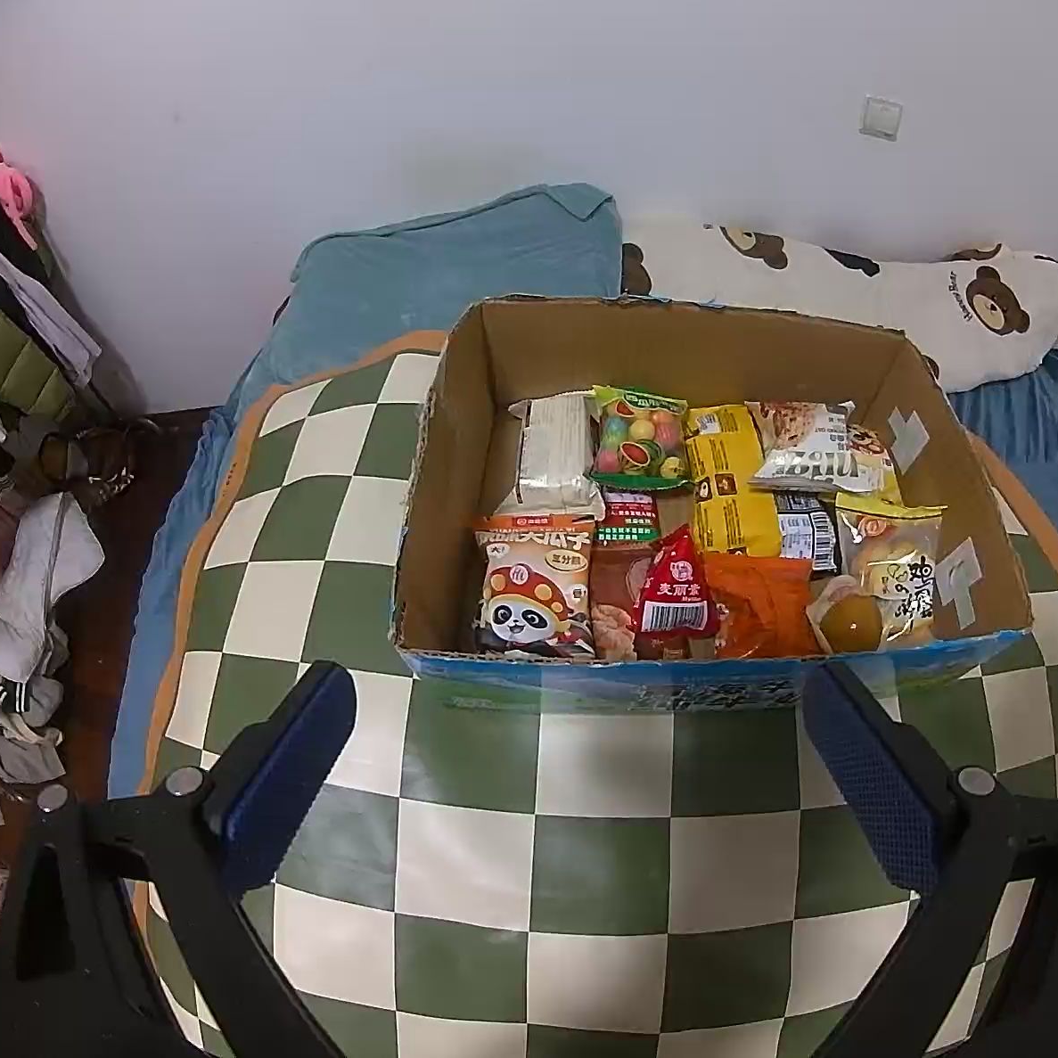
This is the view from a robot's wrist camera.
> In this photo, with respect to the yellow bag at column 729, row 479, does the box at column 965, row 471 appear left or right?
right
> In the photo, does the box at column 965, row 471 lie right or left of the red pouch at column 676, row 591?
right
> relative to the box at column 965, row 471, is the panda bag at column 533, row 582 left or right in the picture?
left
